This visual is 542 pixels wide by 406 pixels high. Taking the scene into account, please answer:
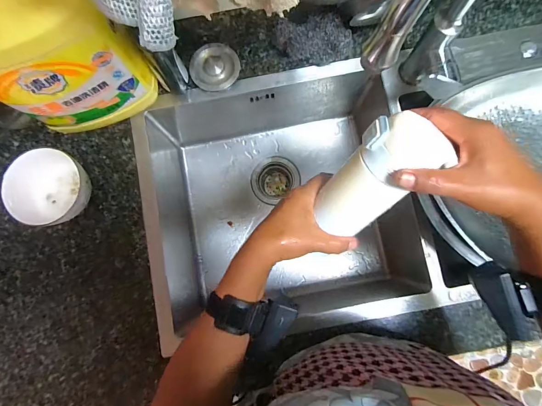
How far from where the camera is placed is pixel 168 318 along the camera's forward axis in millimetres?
520

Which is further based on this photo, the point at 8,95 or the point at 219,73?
the point at 219,73

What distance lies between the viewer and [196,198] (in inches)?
29.34

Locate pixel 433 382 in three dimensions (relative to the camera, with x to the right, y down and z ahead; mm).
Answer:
(142, 157, 286)

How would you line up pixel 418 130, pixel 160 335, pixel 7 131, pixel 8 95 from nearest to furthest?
pixel 418 130 < pixel 8 95 < pixel 160 335 < pixel 7 131

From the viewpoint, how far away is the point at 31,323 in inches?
21.09

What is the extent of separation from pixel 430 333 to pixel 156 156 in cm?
54.0

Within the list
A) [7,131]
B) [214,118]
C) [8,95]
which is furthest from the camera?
[214,118]

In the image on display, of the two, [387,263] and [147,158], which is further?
[387,263]

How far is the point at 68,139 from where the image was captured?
566 mm

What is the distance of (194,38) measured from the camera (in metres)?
0.552

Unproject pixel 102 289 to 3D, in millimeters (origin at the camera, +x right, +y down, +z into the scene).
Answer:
(-279, 143, 542)

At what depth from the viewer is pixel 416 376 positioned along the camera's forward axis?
29.8 cm

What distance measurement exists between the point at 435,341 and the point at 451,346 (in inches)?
0.97

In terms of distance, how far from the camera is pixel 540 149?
0.552 metres

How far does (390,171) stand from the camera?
0.297 metres

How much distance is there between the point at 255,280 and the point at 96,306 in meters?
0.338

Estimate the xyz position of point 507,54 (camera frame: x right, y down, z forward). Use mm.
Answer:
(406, -255, 563)

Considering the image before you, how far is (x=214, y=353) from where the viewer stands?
347 millimetres

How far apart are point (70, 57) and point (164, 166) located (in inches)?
10.79

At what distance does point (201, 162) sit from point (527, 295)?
0.635 m

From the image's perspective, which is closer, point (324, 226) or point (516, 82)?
point (324, 226)

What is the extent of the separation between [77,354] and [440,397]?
20.77 inches
